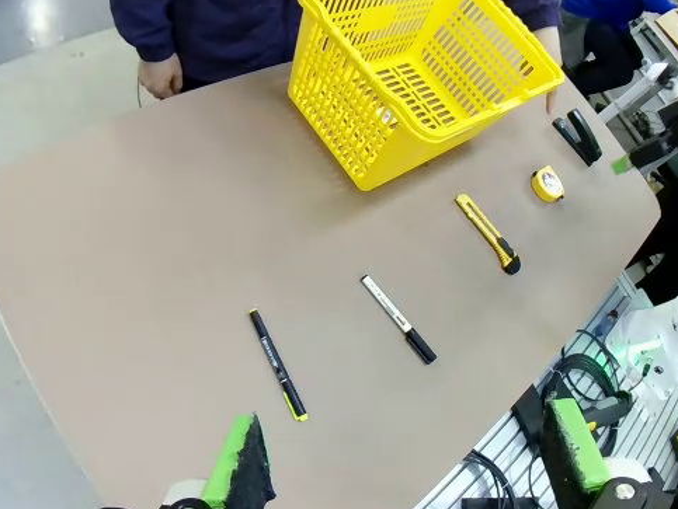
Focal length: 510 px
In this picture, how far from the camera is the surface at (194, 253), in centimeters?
The surface at (194, 253) sits about 56.6 centimeters away.

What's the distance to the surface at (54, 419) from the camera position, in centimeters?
About 43.7 centimeters from the camera.

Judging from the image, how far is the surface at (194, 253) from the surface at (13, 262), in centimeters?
It's about 21.1 centimeters.

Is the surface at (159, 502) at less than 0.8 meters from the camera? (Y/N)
Y

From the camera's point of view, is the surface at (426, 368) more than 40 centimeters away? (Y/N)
Y

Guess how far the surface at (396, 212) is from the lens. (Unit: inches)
Roughly 27.5 inches.

